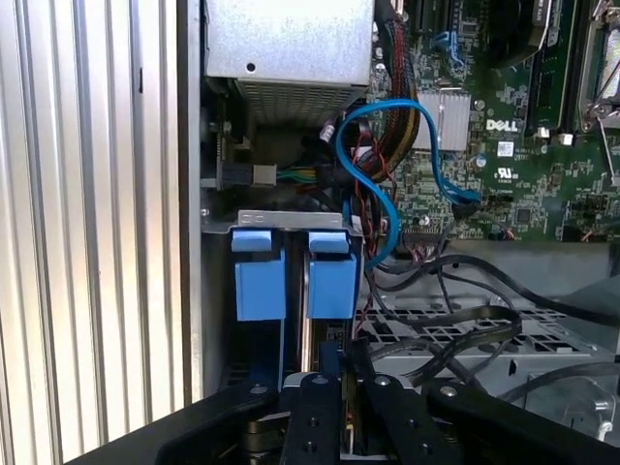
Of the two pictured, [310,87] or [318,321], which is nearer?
[310,87]

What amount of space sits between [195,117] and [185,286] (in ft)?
0.213

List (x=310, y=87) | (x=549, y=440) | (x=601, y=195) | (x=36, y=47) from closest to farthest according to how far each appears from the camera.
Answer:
(x=549, y=440) < (x=310, y=87) < (x=36, y=47) < (x=601, y=195)

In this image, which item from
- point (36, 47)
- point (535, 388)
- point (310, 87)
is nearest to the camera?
point (310, 87)

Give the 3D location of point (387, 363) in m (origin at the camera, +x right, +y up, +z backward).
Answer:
(0.048, -0.078, -0.237)

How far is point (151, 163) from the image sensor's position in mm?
302

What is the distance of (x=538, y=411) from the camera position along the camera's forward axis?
0.785 feet

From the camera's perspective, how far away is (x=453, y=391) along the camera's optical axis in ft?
0.319

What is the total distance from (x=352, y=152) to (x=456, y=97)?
100 mm

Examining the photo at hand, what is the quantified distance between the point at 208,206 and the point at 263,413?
92mm

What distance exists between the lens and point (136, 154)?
0.300 metres

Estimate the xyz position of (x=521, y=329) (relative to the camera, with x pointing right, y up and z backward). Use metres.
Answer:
(0.158, -0.068, -0.282)

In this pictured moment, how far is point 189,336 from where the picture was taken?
15.6 cm

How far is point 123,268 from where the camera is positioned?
1.020 feet

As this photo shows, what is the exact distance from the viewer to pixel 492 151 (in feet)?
0.998

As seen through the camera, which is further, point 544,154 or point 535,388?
point 544,154

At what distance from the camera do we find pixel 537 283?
0.339 metres

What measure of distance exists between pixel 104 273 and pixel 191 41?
237 mm

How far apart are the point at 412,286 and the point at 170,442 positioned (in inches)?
10.87

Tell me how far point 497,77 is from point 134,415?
408 millimetres

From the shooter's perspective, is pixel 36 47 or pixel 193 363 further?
pixel 36 47

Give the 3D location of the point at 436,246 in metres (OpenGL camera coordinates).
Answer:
(0.103, -0.007, -0.310)

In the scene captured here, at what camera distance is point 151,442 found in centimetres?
7.9
